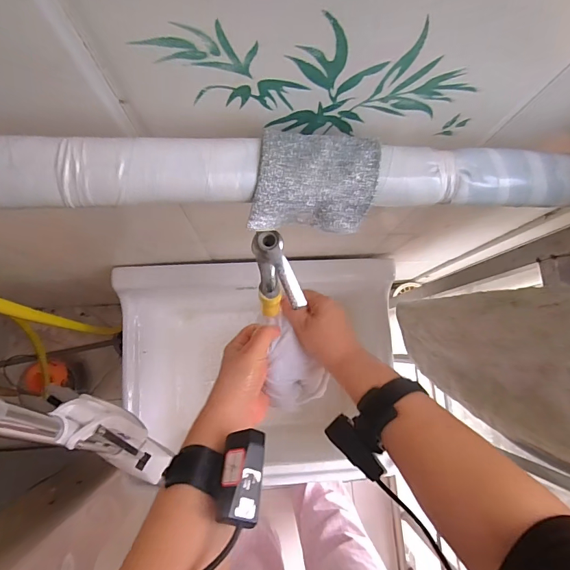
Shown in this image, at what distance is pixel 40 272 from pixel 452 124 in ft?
3.615

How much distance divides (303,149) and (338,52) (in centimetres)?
6.2

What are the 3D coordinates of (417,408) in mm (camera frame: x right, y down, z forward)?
(122, 114, 363)

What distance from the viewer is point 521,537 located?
27.3 cm

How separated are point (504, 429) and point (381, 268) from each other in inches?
14.15

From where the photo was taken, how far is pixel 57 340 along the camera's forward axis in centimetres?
123.7

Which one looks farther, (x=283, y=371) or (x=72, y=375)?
(x=72, y=375)

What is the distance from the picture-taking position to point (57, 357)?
3.673 feet

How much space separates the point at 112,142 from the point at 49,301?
3.562 ft

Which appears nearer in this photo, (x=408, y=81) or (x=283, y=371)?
(x=408, y=81)

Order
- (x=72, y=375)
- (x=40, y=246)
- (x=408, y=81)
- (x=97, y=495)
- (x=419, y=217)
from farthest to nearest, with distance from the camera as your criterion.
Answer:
(x=72, y=375)
(x=40, y=246)
(x=97, y=495)
(x=419, y=217)
(x=408, y=81)

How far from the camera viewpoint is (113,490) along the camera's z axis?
2.430ft

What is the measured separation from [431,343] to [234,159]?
1.785 ft

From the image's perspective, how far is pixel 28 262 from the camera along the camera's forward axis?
40.70 inches

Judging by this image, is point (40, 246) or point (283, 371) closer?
point (283, 371)

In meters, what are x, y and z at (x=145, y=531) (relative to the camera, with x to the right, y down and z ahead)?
(-0.110, 0.194, 0.311)

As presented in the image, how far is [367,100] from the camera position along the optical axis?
0.283m

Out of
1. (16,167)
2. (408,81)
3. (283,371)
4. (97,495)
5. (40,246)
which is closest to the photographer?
(16,167)

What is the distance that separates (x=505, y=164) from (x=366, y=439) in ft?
0.908

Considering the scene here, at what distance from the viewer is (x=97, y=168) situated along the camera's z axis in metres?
0.243

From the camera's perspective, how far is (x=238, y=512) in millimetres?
304

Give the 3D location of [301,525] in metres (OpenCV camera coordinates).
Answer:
(0.042, 0.598, 0.982)

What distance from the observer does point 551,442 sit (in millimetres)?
425
